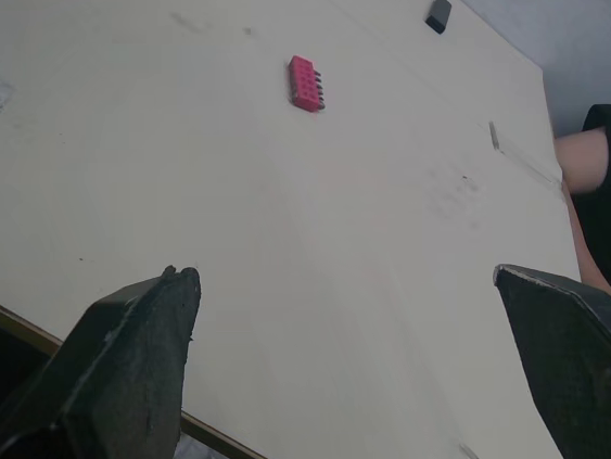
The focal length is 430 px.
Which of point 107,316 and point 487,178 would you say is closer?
point 107,316

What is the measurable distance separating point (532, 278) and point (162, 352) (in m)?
0.07

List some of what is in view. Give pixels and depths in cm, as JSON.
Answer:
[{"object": "pink bit strip", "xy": [304, 83], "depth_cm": 31.1}]

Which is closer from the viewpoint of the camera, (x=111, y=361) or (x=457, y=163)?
(x=111, y=361)

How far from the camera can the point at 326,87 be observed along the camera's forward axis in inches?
13.29

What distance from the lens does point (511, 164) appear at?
18.14 inches

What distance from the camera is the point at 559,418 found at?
0.07 meters

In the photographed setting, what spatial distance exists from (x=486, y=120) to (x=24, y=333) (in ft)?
1.60

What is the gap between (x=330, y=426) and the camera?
179 millimetres

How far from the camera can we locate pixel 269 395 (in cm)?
17.3

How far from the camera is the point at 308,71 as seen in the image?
0.32 metres

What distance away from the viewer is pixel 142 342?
0.07 m

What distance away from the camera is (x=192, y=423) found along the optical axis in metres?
0.16

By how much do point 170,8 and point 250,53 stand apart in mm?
58

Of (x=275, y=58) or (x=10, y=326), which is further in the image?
(x=275, y=58)

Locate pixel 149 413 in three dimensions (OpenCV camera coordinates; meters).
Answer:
(-0.025, 0.029, 0.068)

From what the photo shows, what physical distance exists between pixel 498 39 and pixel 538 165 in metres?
0.34

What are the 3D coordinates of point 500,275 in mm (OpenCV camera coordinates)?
(43, 10, 92)
